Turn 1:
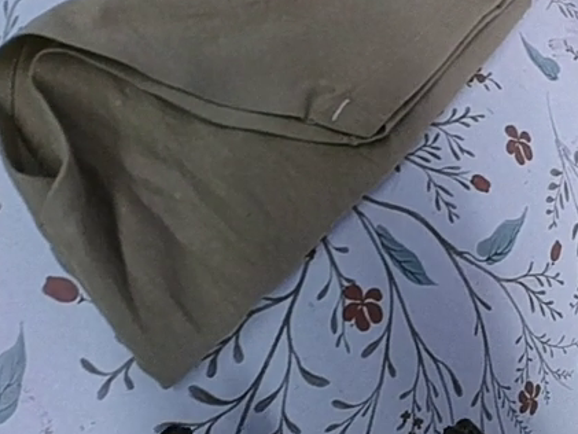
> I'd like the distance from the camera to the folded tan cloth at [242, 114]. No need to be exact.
around 14 centimeters
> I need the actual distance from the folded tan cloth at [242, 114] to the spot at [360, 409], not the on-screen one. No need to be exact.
around 10 centimeters
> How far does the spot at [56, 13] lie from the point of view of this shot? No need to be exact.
around 12 centimeters
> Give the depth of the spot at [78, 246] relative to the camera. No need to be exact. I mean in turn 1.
around 12 centimeters
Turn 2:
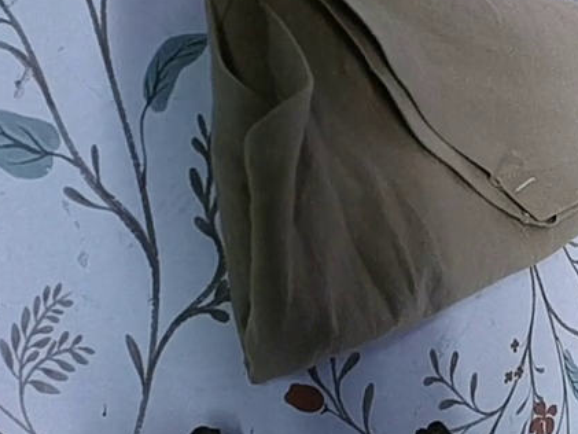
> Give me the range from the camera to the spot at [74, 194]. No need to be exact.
around 10 centimeters
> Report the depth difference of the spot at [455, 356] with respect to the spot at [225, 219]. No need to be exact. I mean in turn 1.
around 2 centimeters
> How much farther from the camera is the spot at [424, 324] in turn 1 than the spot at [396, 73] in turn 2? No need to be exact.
4 centimeters
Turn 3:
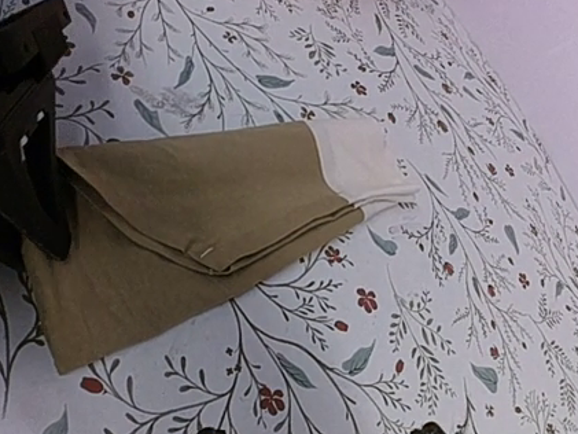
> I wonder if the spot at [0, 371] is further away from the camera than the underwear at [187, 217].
no
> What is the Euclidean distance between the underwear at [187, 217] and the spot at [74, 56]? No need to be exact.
around 13 centimeters
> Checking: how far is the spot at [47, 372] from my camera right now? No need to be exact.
around 18 centimeters
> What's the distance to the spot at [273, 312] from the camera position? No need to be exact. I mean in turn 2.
around 9 centimeters
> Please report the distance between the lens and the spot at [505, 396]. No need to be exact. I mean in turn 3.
around 32 centimeters
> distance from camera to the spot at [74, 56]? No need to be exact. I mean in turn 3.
around 26 centimeters
